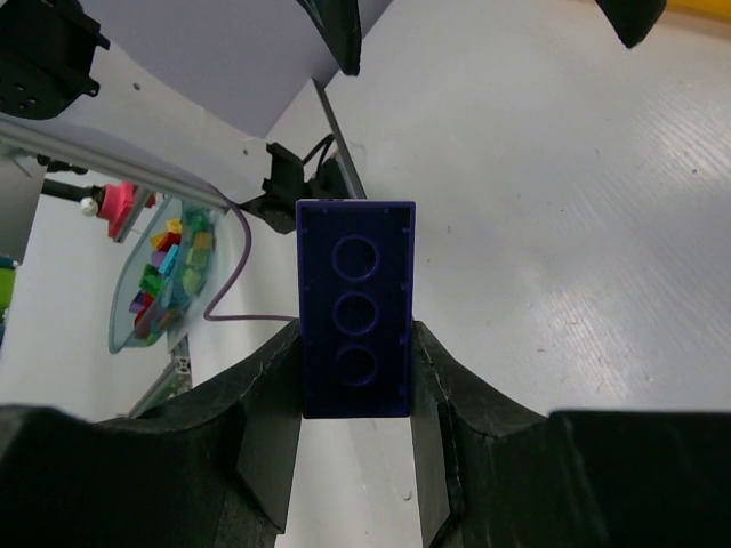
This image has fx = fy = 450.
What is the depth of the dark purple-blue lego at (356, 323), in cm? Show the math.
True size ≈ 6.3 cm
Edges: (356, 200), (356, 417)
Size in pixels = 417 - 200 = 217 px
Depth = focal length * true size / size in pixels = 450 * 6.3 / 217 = 13.1 cm
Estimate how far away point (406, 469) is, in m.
0.46
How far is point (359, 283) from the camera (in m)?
0.12
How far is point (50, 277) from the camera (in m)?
1.79
